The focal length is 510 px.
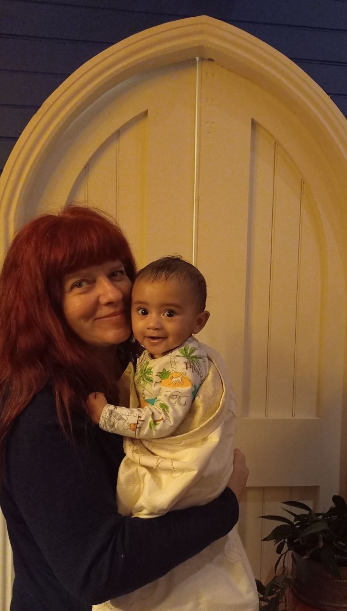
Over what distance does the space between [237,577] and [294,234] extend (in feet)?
3.71

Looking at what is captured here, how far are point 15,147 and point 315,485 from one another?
4.95ft

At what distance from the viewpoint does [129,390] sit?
44.6 inches

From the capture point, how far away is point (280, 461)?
1778 mm

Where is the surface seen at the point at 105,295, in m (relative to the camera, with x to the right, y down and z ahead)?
(-0.13, -0.02, 1.03)

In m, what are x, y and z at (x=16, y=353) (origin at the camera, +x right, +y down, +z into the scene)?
(-0.29, 0.09, 0.97)

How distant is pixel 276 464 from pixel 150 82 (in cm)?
136

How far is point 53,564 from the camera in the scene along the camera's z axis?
84 cm

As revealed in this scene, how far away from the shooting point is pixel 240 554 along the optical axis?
3.59 feet

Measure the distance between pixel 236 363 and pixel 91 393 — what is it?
2.82 ft

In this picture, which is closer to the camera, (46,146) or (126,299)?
(126,299)

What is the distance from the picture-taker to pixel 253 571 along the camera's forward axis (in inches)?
71.2

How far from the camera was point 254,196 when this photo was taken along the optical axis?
1.77m

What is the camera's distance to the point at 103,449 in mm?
996

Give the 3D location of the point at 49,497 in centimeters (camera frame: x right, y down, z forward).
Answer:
(-20, 32, 84)

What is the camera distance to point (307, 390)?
180cm

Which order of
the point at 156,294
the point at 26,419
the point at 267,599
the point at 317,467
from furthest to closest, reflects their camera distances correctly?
the point at 317,467
the point at 267,599
the point at 156,294
the point at 26,419

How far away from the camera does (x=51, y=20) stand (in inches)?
63.6

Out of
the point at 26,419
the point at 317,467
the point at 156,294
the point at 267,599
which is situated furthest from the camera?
the point at 317,467

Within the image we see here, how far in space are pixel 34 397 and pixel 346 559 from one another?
1.09 metres

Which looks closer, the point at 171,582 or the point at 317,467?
the point at 171,582

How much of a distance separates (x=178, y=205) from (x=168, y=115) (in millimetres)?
294

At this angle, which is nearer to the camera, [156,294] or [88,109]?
[156,294]
